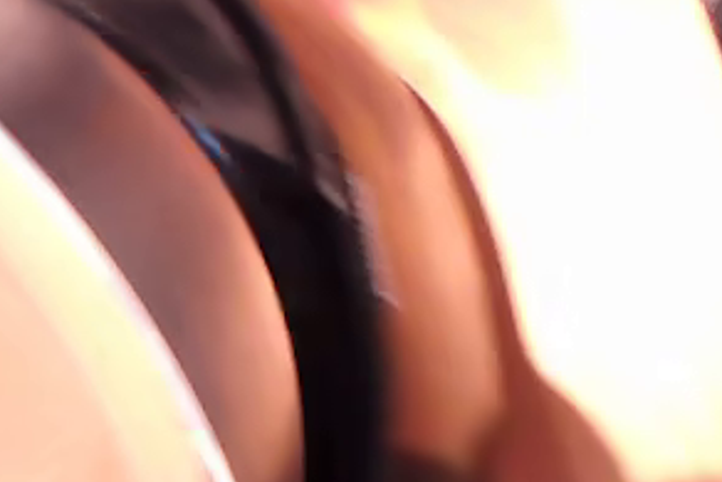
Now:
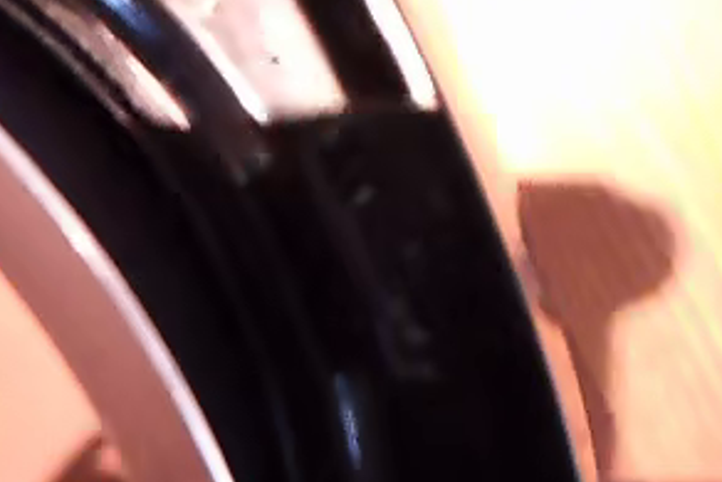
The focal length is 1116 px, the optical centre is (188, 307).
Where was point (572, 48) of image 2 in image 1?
[582, 216]
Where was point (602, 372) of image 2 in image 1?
[576, 456]
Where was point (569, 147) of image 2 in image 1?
[572, 286]
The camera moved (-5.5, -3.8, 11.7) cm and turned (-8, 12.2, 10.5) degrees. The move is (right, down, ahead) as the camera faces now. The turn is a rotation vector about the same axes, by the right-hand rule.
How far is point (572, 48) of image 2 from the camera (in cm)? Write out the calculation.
In image 1: (582, 216)
Lens distortion: small
Without the rotation = (582, 216) rotated by (8, -12.2, -10.5) degrees = (301, 17)
Parallax in x = 301 − 572 = -271 px
Pixels from centre = 301 − 188 = 113 px
Depth = (focal length × move right − pixels from centre × move ahead) / parallax = (1116 × (-5.5) − 113 × 11.7) / (-271) = (-6138 − 1322.1) / (-271) = -7460.1 / (-271) = 27.5 cm
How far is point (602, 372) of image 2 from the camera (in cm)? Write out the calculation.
In image 1: (576, 456)
Lens distortion: small
Without the rotation = (576, 456) rotated by (8, -12.2, -10.5) degrees = (329, 248)
Parallax in x = 329 − 602 = -273 px
Pixels from centre = 329 − 188 = 141 px
Depth = (focal length × move right − pixels from centre × move ahead) / parallax = (1116 × (-5.5) − 141 × 11.7) / (-273) = (-6138 − 1649.7) / (-273) = -7787.7 / (-273) = 28.5 cm
